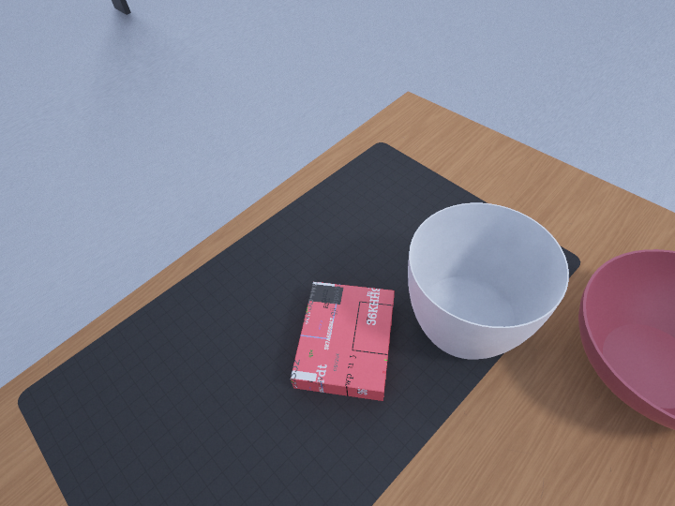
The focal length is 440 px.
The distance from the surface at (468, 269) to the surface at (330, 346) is 212 millimetres.
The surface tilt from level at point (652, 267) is 71°.
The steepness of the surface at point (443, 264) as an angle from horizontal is 73°.
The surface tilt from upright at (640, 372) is 90°.
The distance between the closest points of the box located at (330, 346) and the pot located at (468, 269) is 23 millimetres.
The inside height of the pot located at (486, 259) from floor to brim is 119 millimetres.
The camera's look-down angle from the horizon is 53°.
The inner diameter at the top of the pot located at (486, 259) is 158 millimetres.
